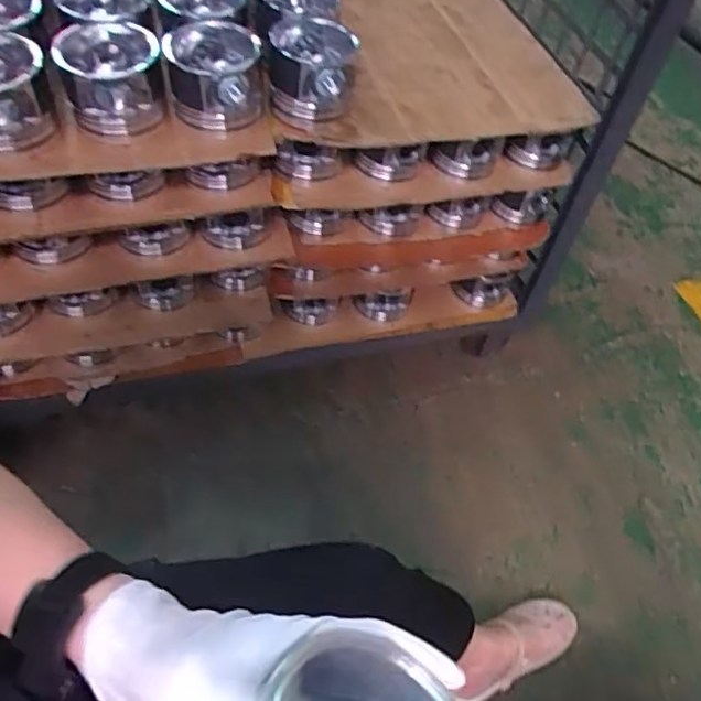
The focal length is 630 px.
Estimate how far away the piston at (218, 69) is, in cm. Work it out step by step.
Opposite edges: (212, 20), (212, 131)
Real size ~ 14.0 cm
Size in the image = 131 - 20 = 111 px
Depth = focal length * real size / size in the image = 630 * 14.0 / 111 = 79.5 cm
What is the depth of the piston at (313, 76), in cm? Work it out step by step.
Opposite edges: (308, 15), (308, 125)
Real size ~ 14.6 cm
Size in the image = 125 - 15 = 110 px
Depth = focal length * real size / size in the image = 630 * 14.6 / 110 = 83.6 cm
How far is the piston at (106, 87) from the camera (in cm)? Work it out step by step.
Opposite edges: (108, 22), (108, 137)
Real size ~ 14.0 cm
Size in the image = 137 - 22 = 115 px
Depth = focal length * real size / size in the image = 630 * 14.0 / 115 = 76.7 cm
